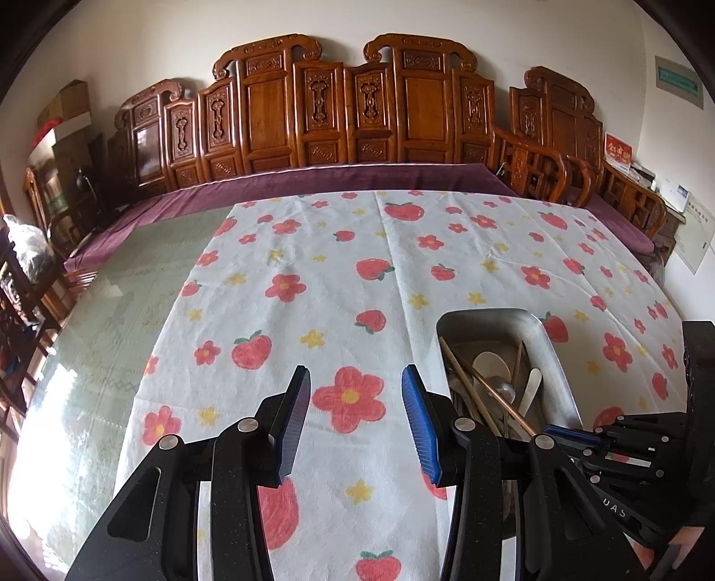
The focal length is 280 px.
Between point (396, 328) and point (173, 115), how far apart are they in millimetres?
1496

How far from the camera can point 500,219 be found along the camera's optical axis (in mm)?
499

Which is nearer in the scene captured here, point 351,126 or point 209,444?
point 209,444

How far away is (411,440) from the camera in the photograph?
22.1cm

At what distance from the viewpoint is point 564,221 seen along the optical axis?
1.707 feet

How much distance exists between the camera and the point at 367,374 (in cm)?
27.2

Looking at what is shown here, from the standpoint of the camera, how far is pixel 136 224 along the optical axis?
85.4cm

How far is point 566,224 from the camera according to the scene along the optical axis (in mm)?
510

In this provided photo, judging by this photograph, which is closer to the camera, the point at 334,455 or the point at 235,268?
the point at 334,455

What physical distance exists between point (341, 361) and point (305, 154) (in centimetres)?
110.0

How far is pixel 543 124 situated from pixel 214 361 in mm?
1621

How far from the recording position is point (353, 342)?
0.985 feet

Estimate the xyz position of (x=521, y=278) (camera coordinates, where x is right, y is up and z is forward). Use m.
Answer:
(0.254, 0.040, 0.370)

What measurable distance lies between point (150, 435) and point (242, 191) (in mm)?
939

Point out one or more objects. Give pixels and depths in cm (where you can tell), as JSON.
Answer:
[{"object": "white cloth", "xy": [357, 277], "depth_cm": 37.7}, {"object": "desk", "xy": [111, 313]}, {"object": "purple cushion", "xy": [312, 178], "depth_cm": 95.9}]

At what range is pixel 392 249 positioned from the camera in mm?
421

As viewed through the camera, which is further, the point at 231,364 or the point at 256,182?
the point at 256,182

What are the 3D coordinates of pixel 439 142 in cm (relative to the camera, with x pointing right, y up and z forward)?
(36.8, 72.8, 104.5)
